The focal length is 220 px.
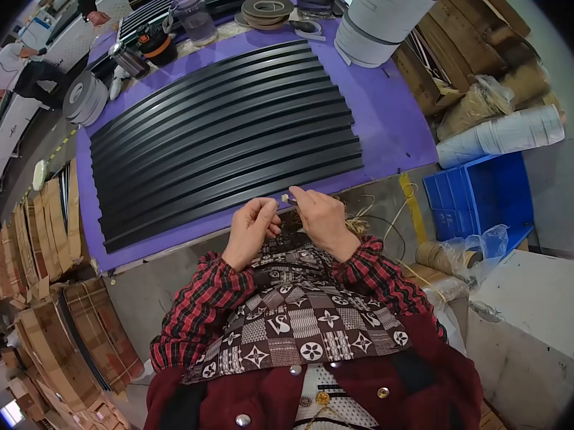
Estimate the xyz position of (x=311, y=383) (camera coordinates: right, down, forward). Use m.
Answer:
(0.026, 0.165, 0.169)

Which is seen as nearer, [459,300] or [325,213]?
[325,213]

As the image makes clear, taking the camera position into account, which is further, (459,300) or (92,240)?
(459,300)

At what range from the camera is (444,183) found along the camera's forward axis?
103.9 cm

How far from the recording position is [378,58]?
0.52 metres

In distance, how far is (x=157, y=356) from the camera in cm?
23.2

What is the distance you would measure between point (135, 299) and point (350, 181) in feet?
5.18

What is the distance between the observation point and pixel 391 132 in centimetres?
52.2

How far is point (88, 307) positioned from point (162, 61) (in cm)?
159.9

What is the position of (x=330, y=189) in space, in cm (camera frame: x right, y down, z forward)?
(11.3, -6.7, 56.1)

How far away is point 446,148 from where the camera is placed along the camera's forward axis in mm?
1096

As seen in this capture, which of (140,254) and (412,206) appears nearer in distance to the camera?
(140,254)

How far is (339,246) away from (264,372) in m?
0.22

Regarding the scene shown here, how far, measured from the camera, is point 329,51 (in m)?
0.53

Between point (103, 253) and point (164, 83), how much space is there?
597 mm

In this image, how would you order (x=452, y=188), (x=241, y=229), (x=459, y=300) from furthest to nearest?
(x=452, y=188) → (x=459, y=300) → (x=241, y=229)

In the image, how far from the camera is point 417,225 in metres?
1.26

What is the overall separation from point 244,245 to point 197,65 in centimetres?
60.5

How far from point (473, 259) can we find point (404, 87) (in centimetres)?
86.6

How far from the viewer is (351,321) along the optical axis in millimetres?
203

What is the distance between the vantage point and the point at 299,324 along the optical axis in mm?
205

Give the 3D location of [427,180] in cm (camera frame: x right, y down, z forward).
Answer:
(91.0, -23.6, 120.5)

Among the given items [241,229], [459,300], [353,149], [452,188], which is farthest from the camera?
[452,188]
